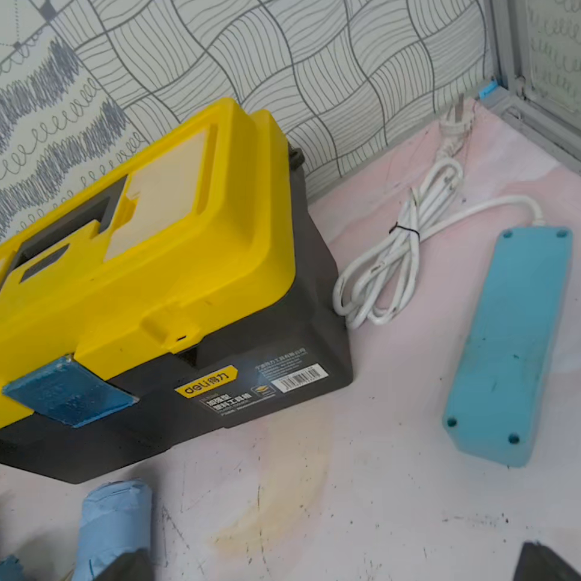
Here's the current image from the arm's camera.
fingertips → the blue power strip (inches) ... 8.1
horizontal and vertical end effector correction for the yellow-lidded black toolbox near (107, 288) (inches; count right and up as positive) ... (-5.0, 0.4)
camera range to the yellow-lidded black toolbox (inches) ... 9.0
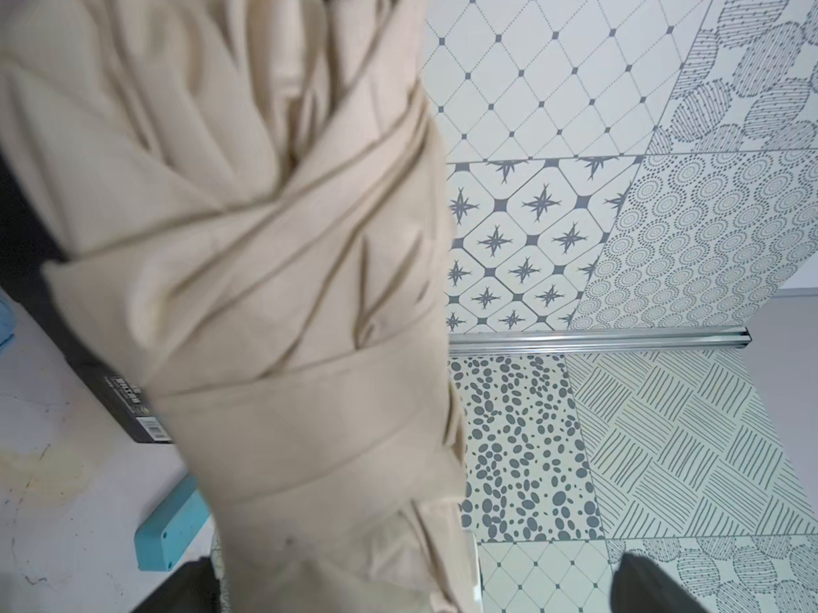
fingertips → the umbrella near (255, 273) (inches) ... 2.8
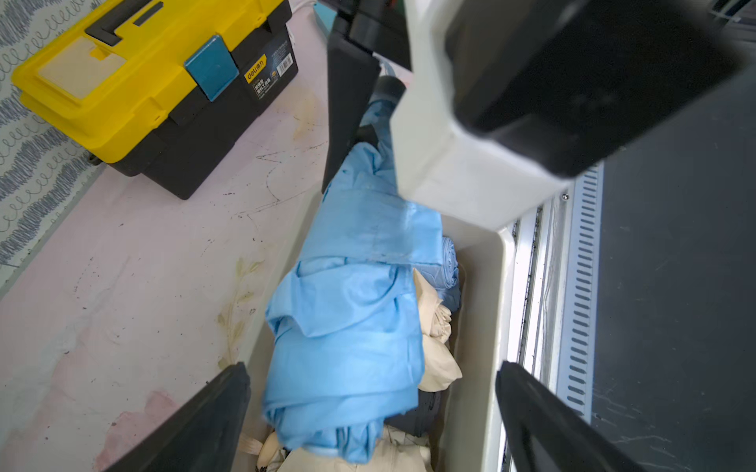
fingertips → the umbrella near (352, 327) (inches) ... 0.8
